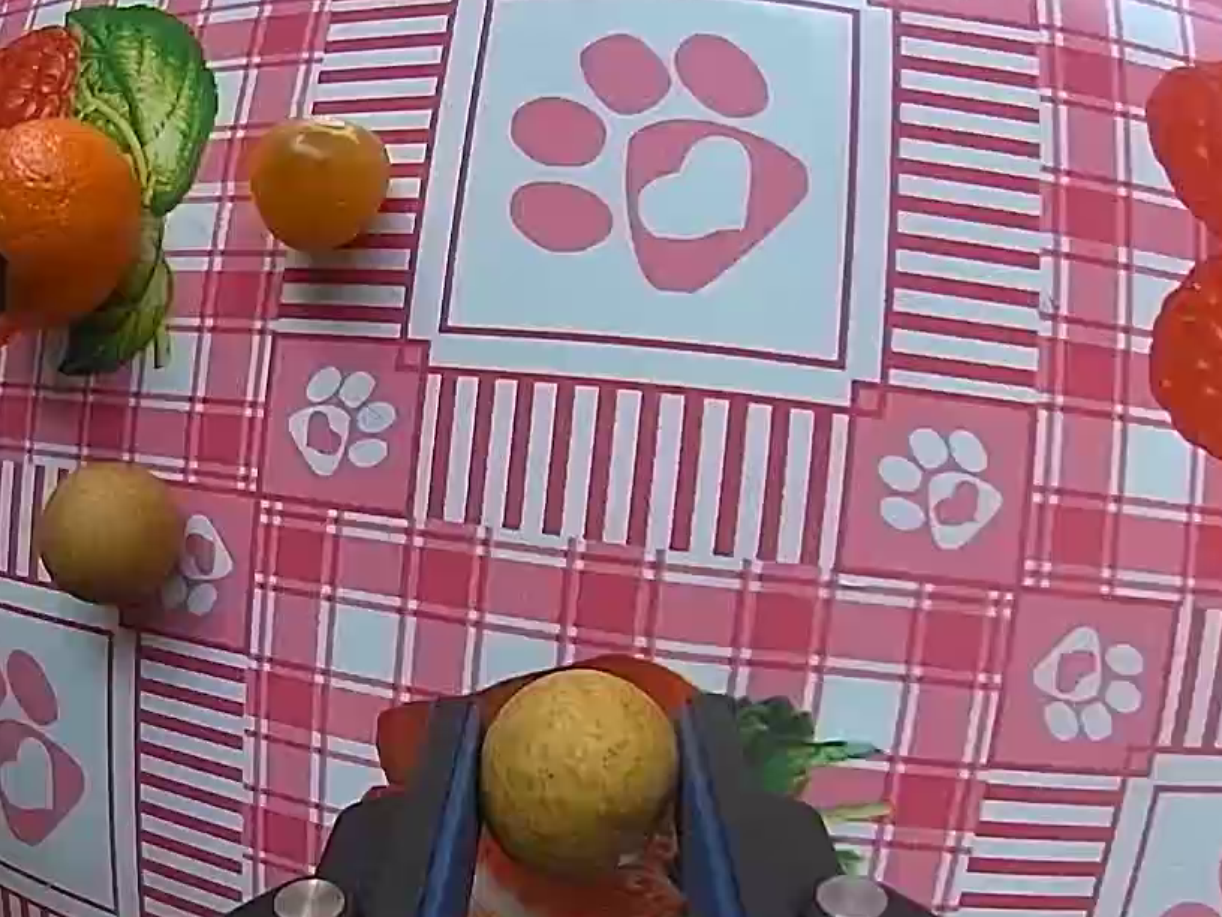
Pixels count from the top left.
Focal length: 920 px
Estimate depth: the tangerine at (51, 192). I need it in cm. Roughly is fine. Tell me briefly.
Its depth is about 14 centimeters.

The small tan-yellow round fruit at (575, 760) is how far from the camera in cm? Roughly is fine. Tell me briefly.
11 centimeters from the camera.

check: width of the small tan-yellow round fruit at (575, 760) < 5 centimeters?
Yes.

